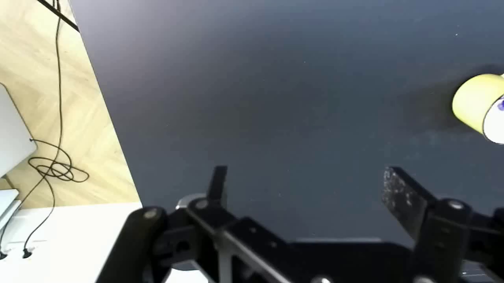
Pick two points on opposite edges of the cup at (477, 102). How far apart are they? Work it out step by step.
Physical size ≈ 9.6 cm
Edge pixels: (477, 75), (477, 131)
Size in pixels = 131 - 75 = 56 px
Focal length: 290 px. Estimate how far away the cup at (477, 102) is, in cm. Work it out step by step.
Depth = focal length × physical size / size in pixels = 290 × 9.6 / 56 = 49.7 cm
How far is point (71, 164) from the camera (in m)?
1.585
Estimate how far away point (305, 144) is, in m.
0.543
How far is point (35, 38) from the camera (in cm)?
127.4
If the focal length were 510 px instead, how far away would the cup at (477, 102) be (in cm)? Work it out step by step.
Depth = focal length × physical size / size in pixels = 510 × 9.6 / 56 = 87.4 cm
